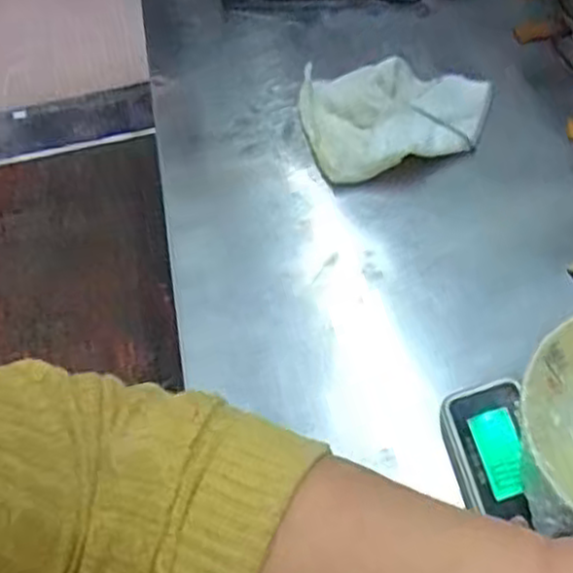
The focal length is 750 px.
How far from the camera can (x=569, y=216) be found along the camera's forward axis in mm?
718

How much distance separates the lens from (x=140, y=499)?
0.917 feet

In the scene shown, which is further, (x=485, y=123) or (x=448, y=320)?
(x=485, y=123)

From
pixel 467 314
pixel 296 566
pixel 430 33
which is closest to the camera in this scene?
pixel 296 566

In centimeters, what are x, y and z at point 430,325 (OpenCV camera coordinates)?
(12.7, 3.4, 65.2)

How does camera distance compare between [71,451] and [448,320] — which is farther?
[448,320]

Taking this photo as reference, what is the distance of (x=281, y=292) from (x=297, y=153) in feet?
0.699

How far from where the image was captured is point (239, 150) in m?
0.849

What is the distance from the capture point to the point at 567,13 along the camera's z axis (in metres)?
0.793

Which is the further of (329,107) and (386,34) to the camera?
(386,34)

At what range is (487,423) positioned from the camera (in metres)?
0.562

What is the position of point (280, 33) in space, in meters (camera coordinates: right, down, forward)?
(-0.008, -0.333, 0.966)

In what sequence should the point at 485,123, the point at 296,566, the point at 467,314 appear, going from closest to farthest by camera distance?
the point at 296,566, the point at 467,314, the point at 485,123

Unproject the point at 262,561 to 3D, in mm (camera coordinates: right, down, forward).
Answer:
(-8, 94, 266)

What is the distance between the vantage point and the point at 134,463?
288mm

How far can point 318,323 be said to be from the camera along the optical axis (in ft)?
2.170

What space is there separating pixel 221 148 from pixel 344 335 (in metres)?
0.312

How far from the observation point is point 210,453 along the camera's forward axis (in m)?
0.289

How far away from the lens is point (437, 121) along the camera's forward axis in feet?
2.630

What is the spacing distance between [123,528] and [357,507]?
0.082m

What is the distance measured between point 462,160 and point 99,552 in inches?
23.52

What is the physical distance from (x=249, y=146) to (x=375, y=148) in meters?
0.157

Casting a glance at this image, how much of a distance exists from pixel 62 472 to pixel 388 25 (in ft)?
2.827
